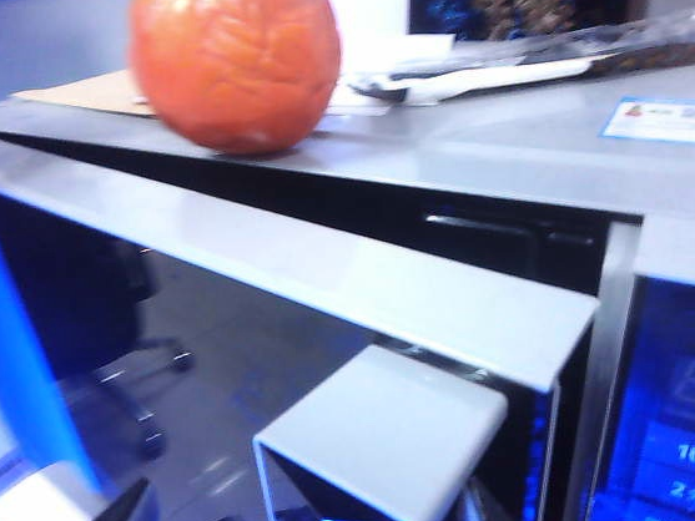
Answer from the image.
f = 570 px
Q1. Quick one: depth of the door handle at (374, 448) in m?
A1. 0.10 meters.

Q2. What's the distance to point (328, 148) from the camera position in m?
A2. I'd estimate 0.22 meters.

Q3. Find the distance between point (9, 57) and the camera. Answer in m.
A3. Point (9, 57) sits about 0.51 meters away.

Q4. Which is nearer to the camera, would you say: point (477, 69) or point (226, 55)?
A4. It looks like point (226, 55) is nearer.

Q5. Does point (376, 482) fall at a range of less than 0.06 meters from the camera?
A5. Nope

